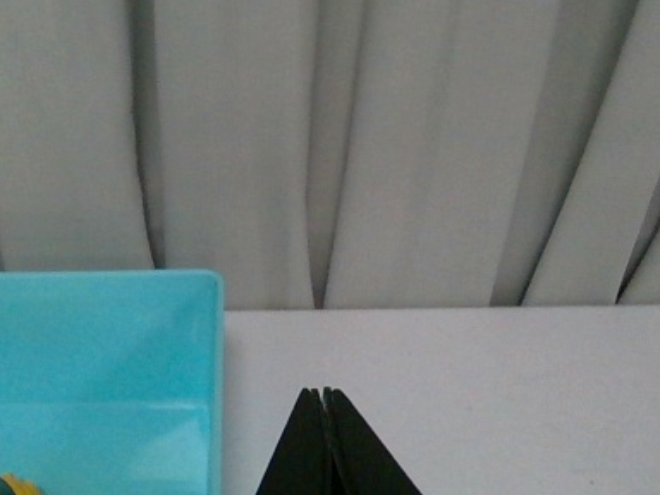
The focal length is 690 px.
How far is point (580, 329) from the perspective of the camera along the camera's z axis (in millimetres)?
560

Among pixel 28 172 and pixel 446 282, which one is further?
pixel 446 282

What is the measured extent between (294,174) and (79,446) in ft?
0.747

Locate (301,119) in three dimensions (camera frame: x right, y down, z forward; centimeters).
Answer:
(-1.9, -8.5, 45.6)

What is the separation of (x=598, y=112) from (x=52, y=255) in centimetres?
39.7

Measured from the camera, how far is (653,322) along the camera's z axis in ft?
1.886

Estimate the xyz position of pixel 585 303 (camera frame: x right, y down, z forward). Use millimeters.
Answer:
(207, 46, 588)

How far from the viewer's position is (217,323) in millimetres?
365

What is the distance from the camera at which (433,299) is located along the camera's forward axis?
567 mm

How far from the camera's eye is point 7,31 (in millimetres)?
395

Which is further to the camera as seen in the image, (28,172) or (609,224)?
(609,224)

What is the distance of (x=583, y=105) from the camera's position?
0.502 meters

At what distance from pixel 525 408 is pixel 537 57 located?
0.759ft

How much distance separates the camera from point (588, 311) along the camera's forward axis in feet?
1.909

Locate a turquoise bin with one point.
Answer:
[128, 317]

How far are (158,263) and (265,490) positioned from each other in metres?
0.458

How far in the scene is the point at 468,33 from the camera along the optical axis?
0.437 m
